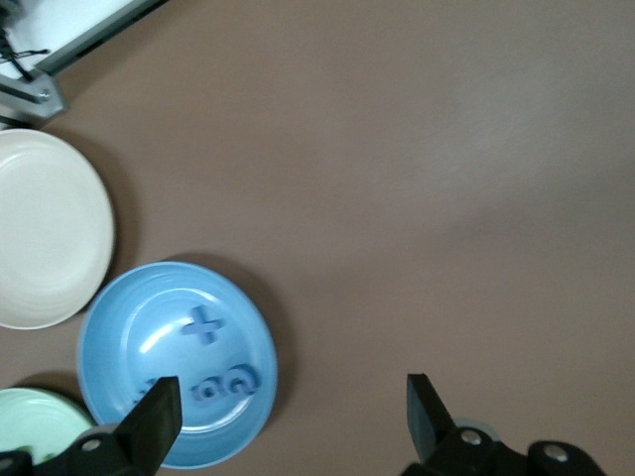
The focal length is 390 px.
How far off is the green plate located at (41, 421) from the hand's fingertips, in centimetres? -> Approximately 38.8 cm
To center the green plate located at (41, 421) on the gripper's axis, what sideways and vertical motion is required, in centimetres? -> 27.8 cm left; 15.7 cm down
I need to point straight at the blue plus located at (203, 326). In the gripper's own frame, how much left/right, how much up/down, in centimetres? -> 9.8 cm left; 4.7 cm down
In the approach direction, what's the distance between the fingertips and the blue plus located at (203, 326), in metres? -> Approximately 0.200 m
